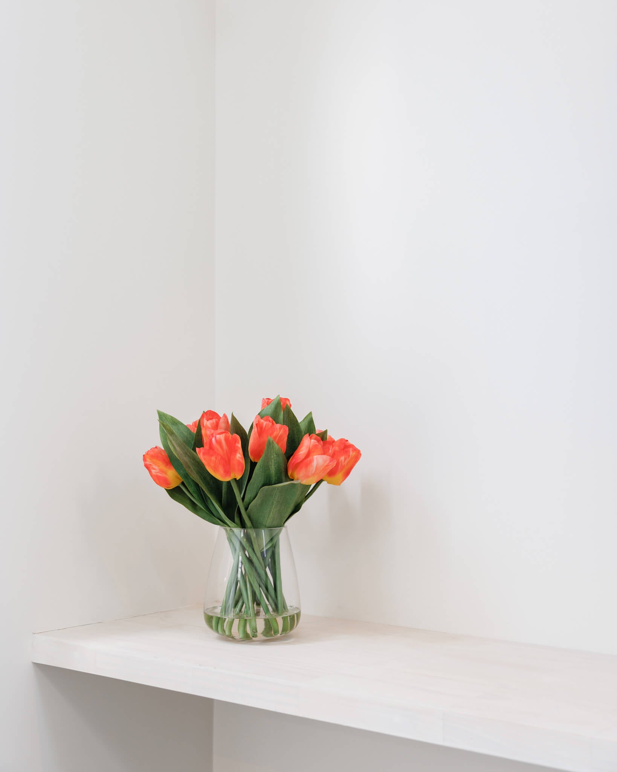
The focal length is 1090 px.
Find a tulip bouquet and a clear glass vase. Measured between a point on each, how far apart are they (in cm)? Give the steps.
Tulip bouquet: at (250, 496), depth ≈ 164.3 cm
Clear glass vase: at (252, 584), depth ≈ 164.8 cm
Offset across the image ≈ 13.4 cm
Depth offset = 164.8 − 164.3 = 0.5 cm
Total distance = √(offset across the image² + depth offset²) = √(13.4² + 0.5²) = 13.4 cm
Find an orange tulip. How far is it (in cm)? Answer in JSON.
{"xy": [223, 455], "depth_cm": 157.9}
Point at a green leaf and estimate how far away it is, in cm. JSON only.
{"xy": [190, 458], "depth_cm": 165.1}
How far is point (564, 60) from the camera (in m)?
1.66
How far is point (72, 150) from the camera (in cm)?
178.2
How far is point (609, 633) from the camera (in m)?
1.59
